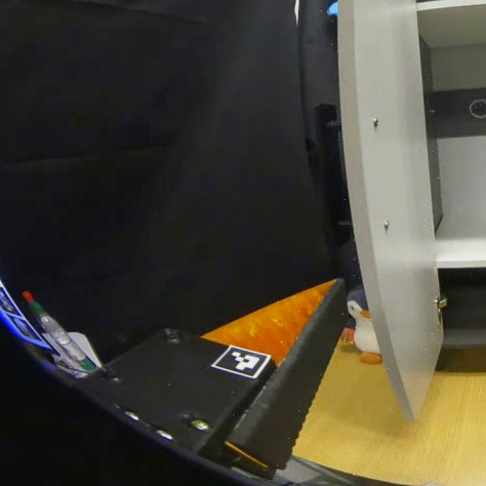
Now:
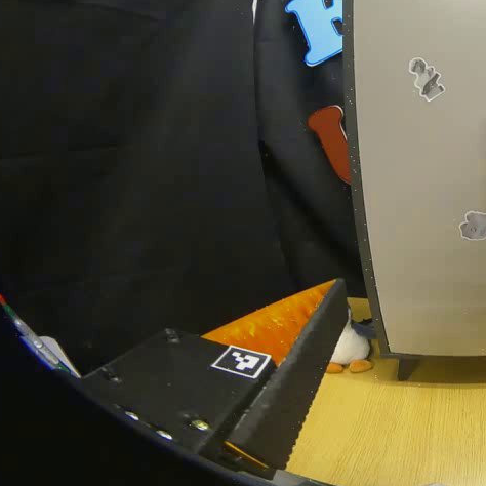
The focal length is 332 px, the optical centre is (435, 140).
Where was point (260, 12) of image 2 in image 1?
[303, 15]
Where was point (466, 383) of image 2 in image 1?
out of view
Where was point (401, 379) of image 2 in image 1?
[437, 369]
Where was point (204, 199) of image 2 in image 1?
[251, 194]
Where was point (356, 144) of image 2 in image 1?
hidden
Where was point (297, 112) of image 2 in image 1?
hidden
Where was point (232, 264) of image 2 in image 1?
[276, 256]
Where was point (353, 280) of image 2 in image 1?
hidden
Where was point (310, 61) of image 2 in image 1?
hidden
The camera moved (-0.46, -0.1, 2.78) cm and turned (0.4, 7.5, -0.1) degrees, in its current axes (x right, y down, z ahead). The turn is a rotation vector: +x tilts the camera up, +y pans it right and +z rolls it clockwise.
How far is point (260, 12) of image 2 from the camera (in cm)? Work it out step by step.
Match in image 1: (303, 15)
Lens distortion: too large to triangulate
Estimated depth ≈ 96.7 cm
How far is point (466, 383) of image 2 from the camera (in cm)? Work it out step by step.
Match in image 1: out of view, so can't triangulate
Estimated depth ≈ 48.5 cm
